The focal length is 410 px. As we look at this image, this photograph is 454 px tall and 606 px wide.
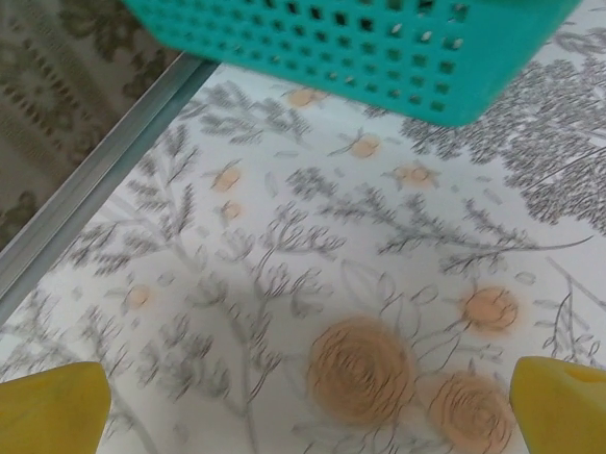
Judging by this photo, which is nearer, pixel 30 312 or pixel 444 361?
pixel 444 361

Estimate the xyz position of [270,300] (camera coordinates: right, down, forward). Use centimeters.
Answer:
(-1.3, 3.0, 16.7)

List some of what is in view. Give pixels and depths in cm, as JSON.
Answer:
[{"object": "metal rail", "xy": [80, 203], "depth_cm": 20.7}]

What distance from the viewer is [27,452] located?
0.224 ft

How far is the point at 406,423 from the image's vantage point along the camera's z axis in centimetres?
14.1

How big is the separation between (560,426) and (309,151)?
0.503 ft

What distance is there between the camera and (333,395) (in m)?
0.15

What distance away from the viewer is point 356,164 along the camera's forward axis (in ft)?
0.64

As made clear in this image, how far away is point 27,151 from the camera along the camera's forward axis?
240mm

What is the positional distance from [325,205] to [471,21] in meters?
0.09

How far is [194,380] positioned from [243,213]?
7.5 cm

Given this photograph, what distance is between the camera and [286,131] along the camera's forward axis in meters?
0.21

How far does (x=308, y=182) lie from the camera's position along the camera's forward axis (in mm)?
193

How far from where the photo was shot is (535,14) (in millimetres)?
120

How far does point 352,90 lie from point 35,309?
0.579 ft

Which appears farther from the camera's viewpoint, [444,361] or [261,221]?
[261,221]

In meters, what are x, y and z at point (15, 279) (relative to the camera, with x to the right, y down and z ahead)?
(-0.139, 0.025, 0.193)

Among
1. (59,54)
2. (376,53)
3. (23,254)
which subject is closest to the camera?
(376,53)
